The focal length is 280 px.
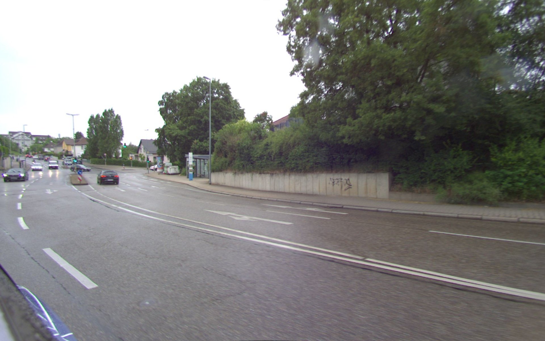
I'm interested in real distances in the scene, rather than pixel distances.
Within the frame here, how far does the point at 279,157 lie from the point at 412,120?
372 inches

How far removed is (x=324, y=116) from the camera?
16.0 metres

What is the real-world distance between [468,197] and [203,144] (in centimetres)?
4147

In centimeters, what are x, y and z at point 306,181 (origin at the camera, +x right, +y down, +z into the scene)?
(233, 68, 1702)

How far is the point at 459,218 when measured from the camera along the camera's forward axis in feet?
30.4

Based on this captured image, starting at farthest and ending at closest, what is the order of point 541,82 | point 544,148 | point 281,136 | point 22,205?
point 281,136 → point 22,205 → point 541,82 → point 544,148

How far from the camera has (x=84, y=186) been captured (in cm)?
2792

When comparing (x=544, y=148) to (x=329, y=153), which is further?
(x=329, y=153)

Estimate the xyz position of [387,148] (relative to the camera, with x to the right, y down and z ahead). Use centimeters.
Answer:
(583, -102, 1392)

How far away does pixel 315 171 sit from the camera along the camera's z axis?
1665 centimetres

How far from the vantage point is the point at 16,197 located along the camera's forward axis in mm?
17637

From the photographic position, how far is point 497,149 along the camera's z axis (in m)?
11.7

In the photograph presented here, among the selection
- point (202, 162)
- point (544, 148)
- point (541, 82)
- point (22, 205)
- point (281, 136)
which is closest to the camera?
point (544, 148)

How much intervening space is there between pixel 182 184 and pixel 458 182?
27.7 meters

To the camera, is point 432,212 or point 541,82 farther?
point 541,82

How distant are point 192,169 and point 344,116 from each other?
2545 cm

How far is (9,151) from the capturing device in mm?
64536

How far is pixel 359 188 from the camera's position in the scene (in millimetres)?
14374

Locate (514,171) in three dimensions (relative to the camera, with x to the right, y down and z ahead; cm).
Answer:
(838, 8, 963)

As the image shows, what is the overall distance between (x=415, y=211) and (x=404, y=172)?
10.5ft

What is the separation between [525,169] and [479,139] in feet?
12.8

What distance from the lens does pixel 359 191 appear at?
1436cm

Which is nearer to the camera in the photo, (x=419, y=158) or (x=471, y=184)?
(x=471, y=184)
